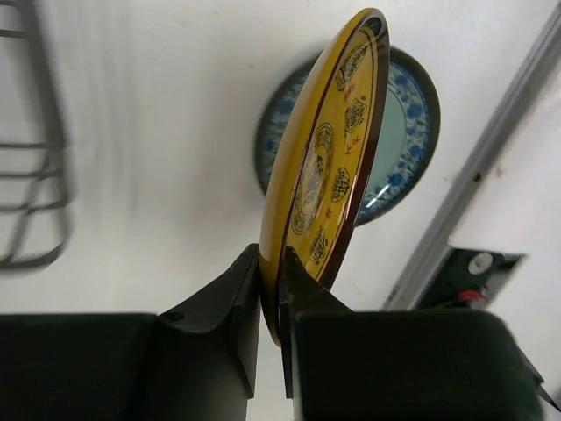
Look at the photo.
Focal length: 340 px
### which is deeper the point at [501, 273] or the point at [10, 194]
The point at [501, 273]

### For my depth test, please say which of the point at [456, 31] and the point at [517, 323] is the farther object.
The point at [517, 323]

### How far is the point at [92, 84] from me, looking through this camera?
Roughly 21.3 cm

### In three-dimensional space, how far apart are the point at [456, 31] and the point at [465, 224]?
Roughly 19.3 cm

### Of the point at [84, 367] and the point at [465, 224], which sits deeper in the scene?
The point at [465, 224]

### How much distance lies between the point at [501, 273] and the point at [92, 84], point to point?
Roughly 46.8 cm

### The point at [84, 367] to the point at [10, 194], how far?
Roughly 26.8 cm

